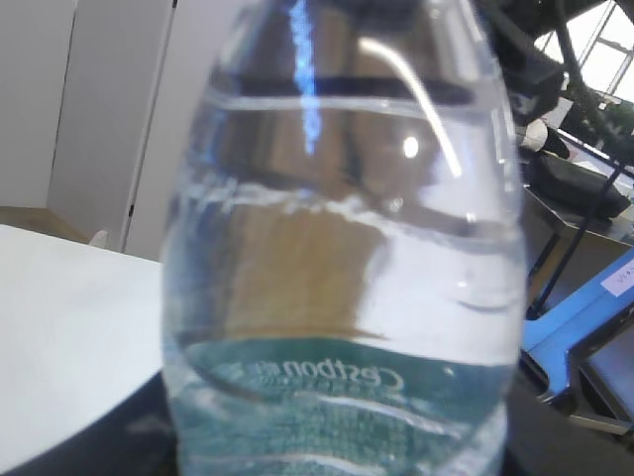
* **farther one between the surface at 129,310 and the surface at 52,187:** The surface at 52,187.
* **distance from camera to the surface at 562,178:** 5.1 feet.
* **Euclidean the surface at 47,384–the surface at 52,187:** 5.4 feet.
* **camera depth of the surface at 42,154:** 5.8 feet.
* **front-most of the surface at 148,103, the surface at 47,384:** The surface at 47,384.
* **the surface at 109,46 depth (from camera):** 5.1 feet.
